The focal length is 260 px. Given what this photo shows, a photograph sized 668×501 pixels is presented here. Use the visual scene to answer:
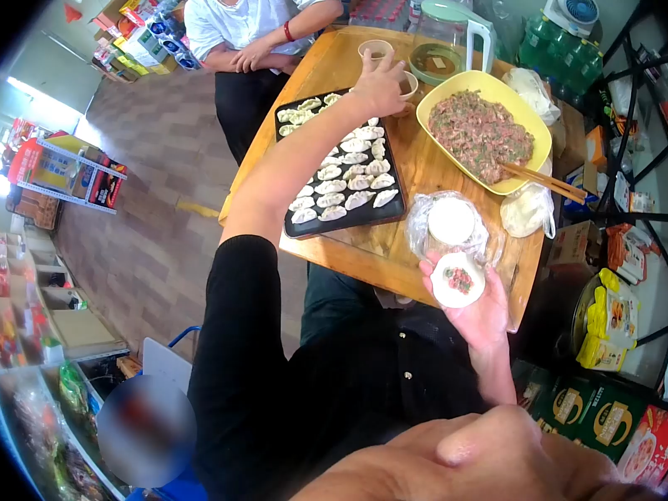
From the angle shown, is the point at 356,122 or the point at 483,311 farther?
the point at 356,122

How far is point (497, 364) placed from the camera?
0.31m

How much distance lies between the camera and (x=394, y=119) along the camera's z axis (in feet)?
1.58

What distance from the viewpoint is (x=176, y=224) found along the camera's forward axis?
1.32 meters

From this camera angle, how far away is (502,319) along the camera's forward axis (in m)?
0.29

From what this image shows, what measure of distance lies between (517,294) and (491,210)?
172 millimetres

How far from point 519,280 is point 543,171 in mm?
248

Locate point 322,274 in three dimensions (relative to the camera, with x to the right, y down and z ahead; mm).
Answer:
(-26, 52, 564)

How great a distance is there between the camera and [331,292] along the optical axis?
0.55m

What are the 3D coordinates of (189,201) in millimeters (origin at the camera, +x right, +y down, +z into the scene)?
(-853, -291, 1320)

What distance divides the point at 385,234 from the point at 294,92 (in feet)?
1.36

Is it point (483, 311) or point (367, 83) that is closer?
point (483, 311)

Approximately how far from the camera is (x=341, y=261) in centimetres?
46.7

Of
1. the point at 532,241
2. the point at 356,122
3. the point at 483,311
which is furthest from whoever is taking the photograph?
the point at 532,241

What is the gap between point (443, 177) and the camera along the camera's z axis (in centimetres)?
44.6

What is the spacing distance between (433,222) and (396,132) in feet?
0.68

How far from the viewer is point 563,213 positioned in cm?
91.9

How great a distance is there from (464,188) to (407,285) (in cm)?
21.8

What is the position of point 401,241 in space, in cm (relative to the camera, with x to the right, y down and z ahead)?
(12.1, -1.7, 45.2)

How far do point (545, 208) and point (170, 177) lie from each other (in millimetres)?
1782

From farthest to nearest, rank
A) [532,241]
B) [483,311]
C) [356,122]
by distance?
1. [532,241]
2. [356,122]
3. [483,311]

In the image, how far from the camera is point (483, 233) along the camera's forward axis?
40.2 centimetres
